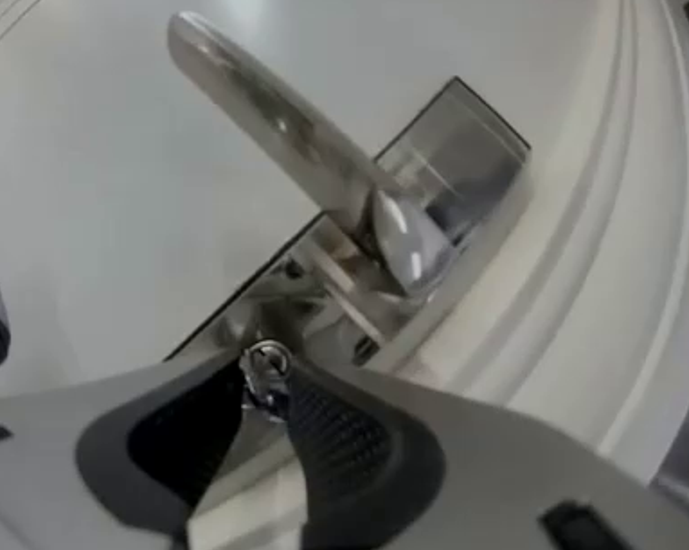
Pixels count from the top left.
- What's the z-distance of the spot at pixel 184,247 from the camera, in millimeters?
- about 126 millimeters
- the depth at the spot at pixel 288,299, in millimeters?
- about 125 millimeters
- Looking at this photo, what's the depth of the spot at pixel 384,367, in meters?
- about 0.135 meters
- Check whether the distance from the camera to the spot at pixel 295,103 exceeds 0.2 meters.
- no
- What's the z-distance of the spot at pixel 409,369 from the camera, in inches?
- about 5.4 inches
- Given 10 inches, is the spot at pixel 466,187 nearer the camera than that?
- yes
